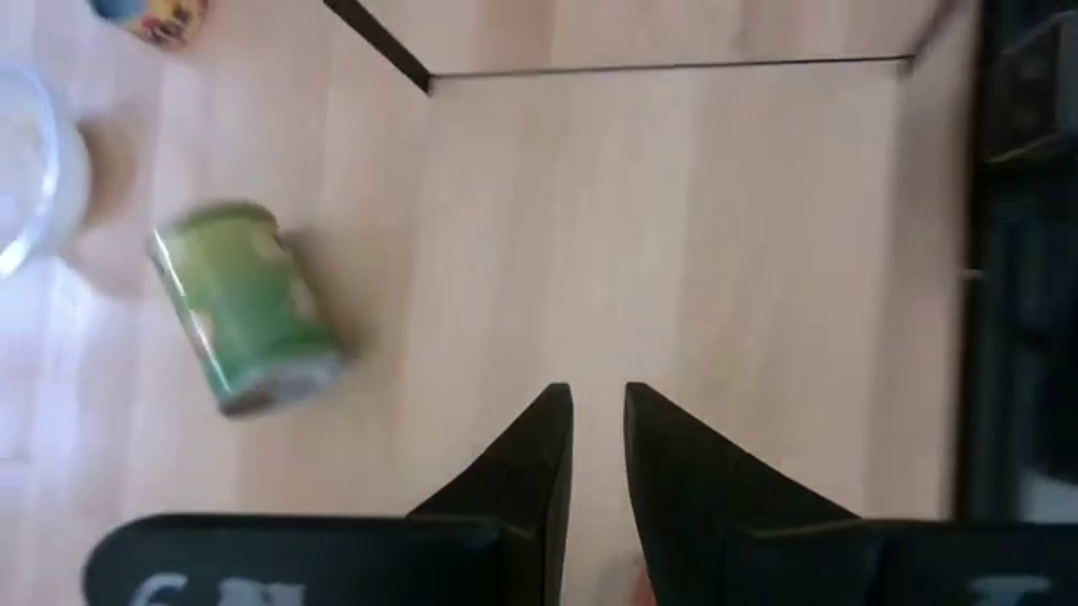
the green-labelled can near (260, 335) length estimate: 11 centimetres
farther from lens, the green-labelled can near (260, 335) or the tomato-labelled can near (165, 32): the tomato-labelled can
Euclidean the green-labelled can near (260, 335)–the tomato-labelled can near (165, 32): 24 centimetres
